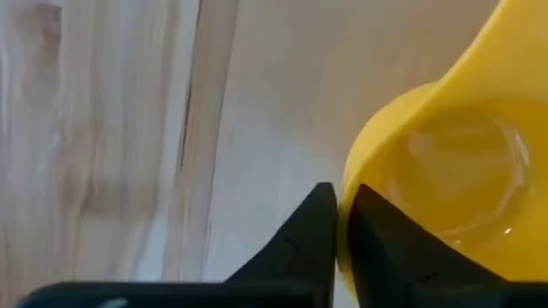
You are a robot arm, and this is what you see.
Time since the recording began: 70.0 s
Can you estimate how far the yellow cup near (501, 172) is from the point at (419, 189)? 2.7 cm.
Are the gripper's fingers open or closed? Nearly closed
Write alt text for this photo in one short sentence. A wrist camera view of a black gripper at a yellow container over a light wooden surface.
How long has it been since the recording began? 70.0 s
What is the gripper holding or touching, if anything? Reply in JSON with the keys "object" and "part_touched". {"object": "yellow container", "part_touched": "rim"}
